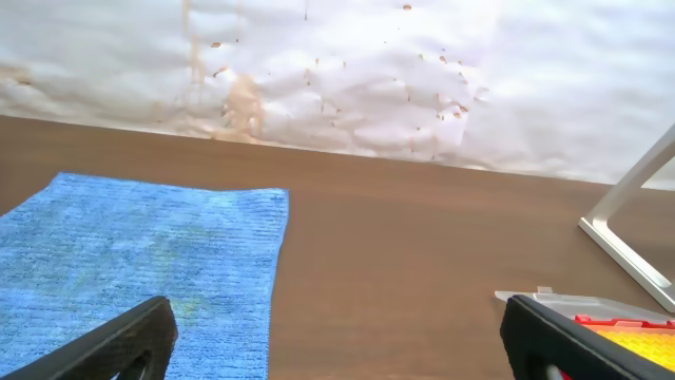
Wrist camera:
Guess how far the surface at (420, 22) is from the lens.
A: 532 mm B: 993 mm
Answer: A
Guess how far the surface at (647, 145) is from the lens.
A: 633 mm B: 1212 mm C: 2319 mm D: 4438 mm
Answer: A
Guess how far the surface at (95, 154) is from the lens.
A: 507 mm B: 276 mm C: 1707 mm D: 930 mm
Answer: A
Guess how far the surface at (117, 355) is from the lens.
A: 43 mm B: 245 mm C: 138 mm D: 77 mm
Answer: D
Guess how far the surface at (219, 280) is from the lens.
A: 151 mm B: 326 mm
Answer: B
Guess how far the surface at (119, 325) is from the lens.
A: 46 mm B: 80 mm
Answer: B
